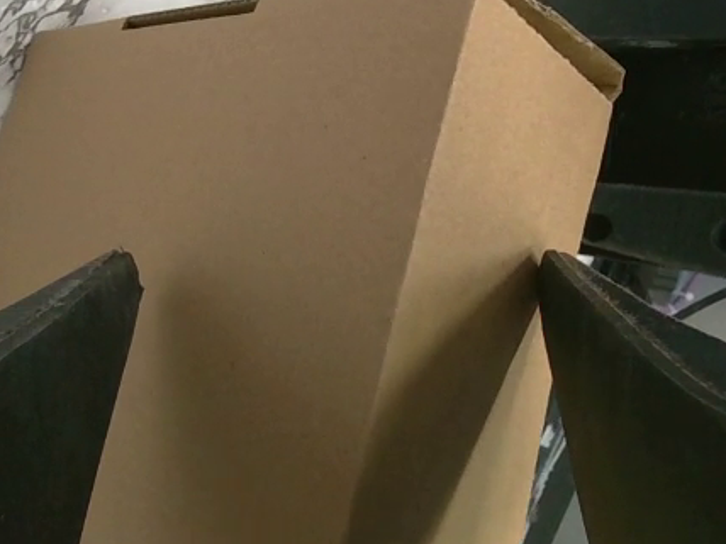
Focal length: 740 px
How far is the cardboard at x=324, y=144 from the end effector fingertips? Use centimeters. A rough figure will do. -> The gap from the gripper tips to the cardboard at x=324, y=144 is around 3 centimeters.
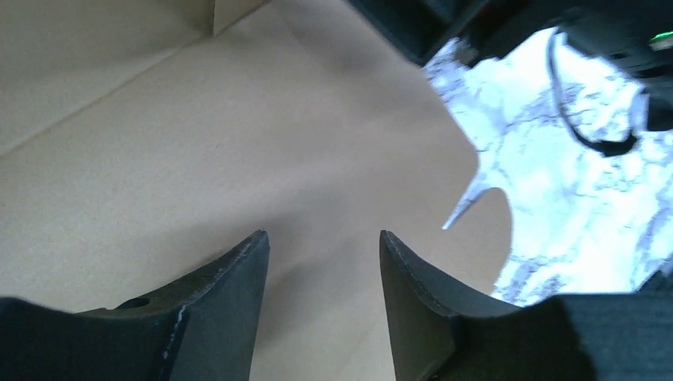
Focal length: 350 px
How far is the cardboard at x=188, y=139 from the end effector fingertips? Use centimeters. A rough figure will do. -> The gap from the gripper tips to the cardboard at x=188, y=139 is around 8 centimeters.
